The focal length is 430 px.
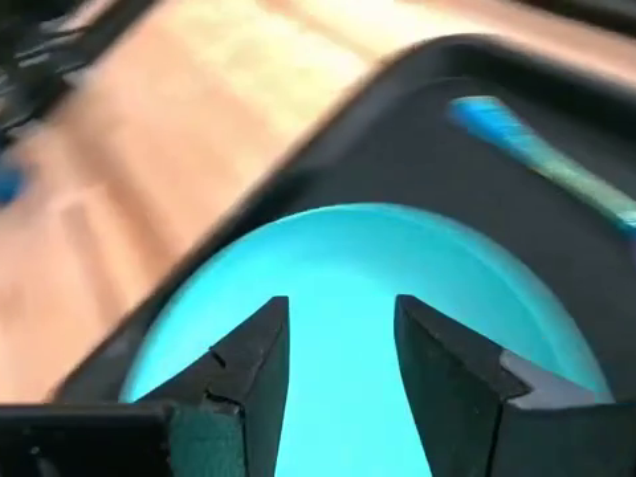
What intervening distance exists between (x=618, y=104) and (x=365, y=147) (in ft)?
0.51

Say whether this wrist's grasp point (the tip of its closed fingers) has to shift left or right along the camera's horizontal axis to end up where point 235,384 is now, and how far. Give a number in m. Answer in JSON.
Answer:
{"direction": "left", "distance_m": 0.020}

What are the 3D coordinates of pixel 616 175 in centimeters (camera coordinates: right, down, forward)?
(16.6, -3.5, 24.1)

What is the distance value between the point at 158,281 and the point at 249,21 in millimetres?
303

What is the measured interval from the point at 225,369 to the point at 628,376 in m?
0.21

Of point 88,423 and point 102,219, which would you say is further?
point 102,219

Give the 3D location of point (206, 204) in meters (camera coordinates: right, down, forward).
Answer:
(-0.098, -0.029, 0.372)

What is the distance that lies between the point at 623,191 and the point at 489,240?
0.07 m

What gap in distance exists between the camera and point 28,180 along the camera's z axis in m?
0.53

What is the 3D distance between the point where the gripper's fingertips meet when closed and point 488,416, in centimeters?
5.0

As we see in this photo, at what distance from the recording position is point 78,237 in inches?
16.88

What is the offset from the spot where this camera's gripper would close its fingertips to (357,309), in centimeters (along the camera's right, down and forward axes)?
(1.6, 2.5, 15.6)

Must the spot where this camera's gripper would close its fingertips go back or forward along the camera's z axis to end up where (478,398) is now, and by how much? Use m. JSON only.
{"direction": "back", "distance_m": 0.044}

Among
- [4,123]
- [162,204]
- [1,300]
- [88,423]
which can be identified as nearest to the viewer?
[88,423]

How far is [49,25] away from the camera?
600mm

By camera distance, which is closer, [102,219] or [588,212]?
[588,212]

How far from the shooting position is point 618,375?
0.664 ft

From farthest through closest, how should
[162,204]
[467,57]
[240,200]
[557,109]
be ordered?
[162,204]
[240,200]
[467,57]
[557,109]

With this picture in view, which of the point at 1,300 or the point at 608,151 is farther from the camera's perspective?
the point at 1,300

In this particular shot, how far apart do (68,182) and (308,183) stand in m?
0.32

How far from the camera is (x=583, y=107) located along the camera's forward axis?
0.845 ft

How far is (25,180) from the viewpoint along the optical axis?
52.8 cm

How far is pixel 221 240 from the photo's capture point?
31.8 cm

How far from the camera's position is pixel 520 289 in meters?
0.20

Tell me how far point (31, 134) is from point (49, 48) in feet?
0.39

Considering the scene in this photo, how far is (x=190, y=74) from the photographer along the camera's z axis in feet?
1.55

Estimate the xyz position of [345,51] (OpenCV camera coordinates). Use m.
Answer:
(0.024, -0.167, 0.383)
